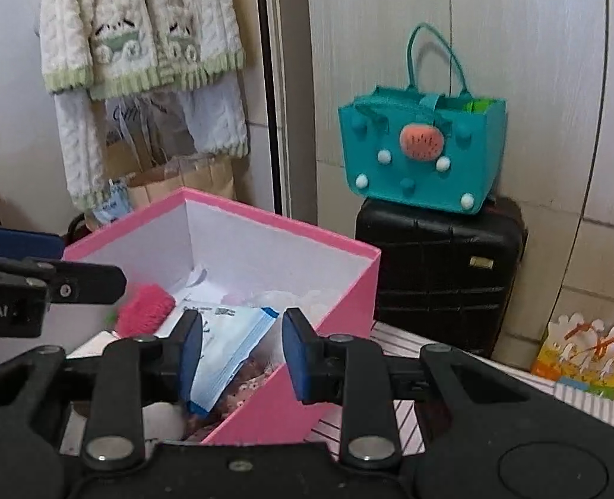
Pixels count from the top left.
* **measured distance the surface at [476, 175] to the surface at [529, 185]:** 24 centimeters.
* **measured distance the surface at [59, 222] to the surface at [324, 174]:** 112 centimeters.
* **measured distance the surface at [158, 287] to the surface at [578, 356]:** 99 centimeters.
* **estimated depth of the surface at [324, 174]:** 119 centimeters.
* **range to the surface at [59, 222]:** 159 centimeters.
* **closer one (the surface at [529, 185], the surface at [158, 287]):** The surface at [158, 287].
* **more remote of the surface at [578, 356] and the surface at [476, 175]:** The surface at [578, 356].
